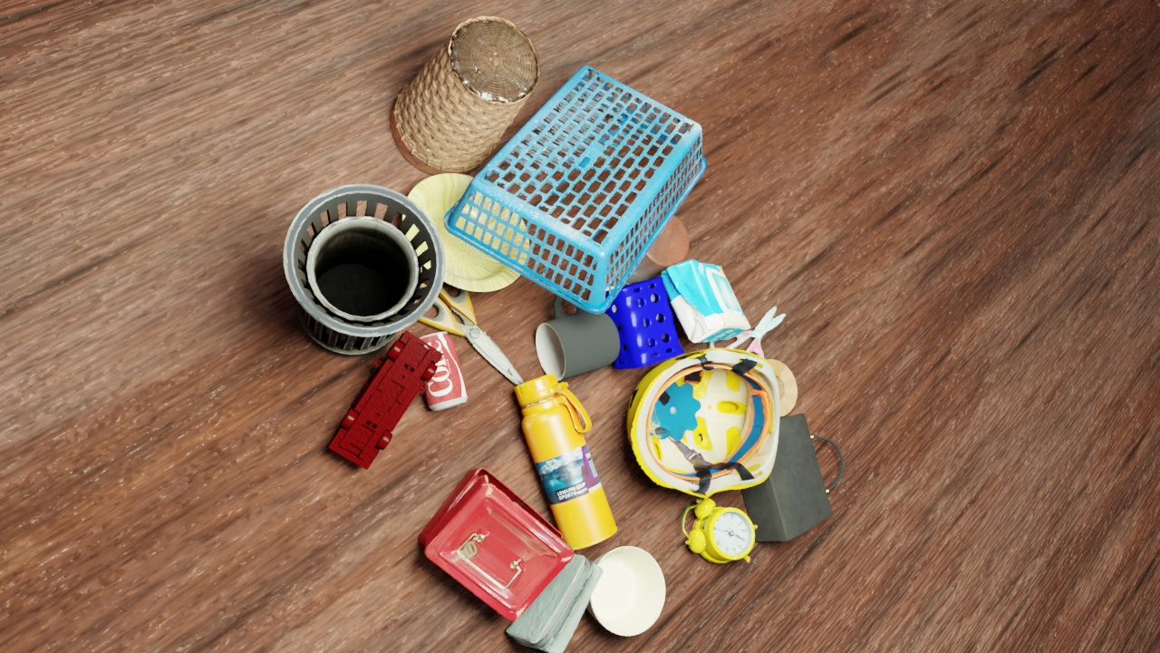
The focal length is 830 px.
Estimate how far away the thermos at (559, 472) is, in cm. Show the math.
Opposite edges: (541, 375), (593, 544)
Actual size across the view ~ 24.2 cm
Size in pixels = sqrt((593 - 541)**2 + (544 - 375)**2) = 177 px
Depth = focal length * actual size / size in pixels = 830 * 24.2 / 177 = 113.5 cm
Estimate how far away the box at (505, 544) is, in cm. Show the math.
Opposite edges: (444, 501), (546, 587)
Actual size across the view ~ 17.1 cm
Size in pixels = sqrt((546 - 444)**2 + (587 - 501)**2) = 133 px
Depth = focal length * actual size / size in pixels = 830 * 17.1 / 133 = 106.7 cm
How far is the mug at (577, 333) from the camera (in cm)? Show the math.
Opposite edges: (535, 338), (619, 338)
Actual size across the view ~ 11.9 cm
Size in pixels = 619 - 535 = 84 px
Depth = focal length * actual size / size in pixels = 830 * 11.9 / 84 = 117.6 cm
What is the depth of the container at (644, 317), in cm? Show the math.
Opposite edges: (628, 284), (650, 365)
Actual size across the view ~ 12.1 cm
Size in pixels = sqrt((650 - 628)**2 + (365 - 284)**2) = 84 px
Depth = focal length * actual size / size in pixels = 830 * 12.1 / 84 = 119.6 cm
